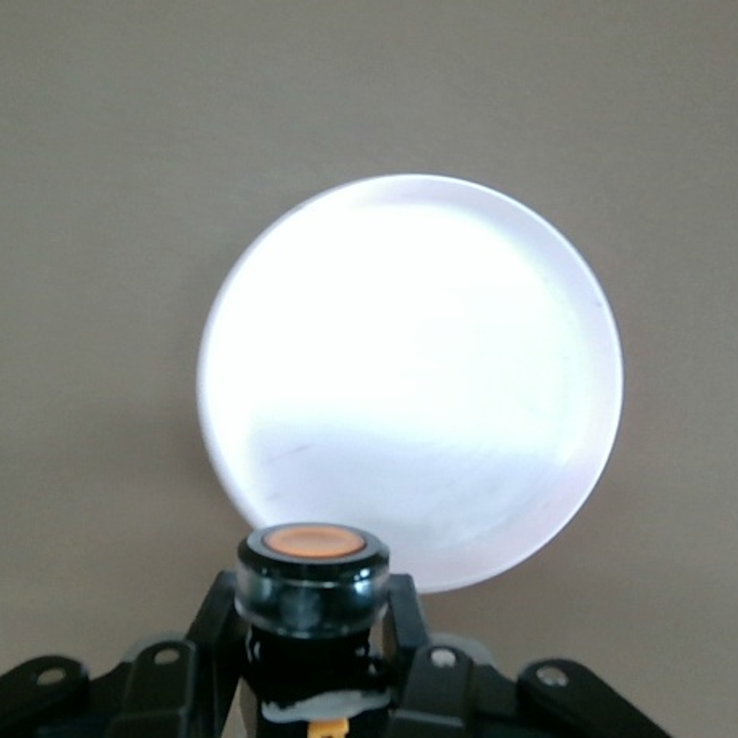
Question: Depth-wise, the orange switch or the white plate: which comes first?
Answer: The orange switch.

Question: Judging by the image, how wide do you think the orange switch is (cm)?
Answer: 3.0 cm.

